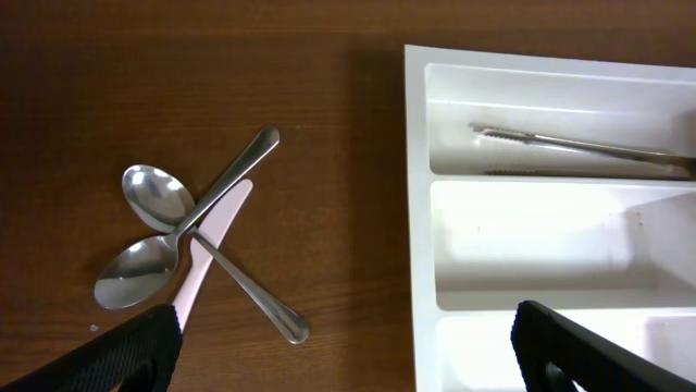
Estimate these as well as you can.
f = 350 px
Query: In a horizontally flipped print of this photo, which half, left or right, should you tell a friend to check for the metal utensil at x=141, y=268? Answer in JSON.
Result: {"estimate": "right"}
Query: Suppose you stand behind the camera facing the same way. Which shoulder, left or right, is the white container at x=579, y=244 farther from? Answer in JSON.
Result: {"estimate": "left"}
